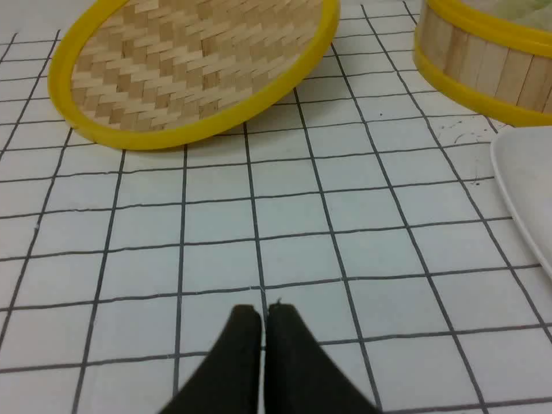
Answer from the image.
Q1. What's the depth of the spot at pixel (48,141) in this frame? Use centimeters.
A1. 40.8 cm.

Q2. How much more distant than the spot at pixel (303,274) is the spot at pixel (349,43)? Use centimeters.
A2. 22.4 cm.

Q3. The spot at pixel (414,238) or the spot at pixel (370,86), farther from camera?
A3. The spot at pixel (370,86).

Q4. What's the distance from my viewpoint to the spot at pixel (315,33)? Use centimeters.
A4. 39.8 cm.

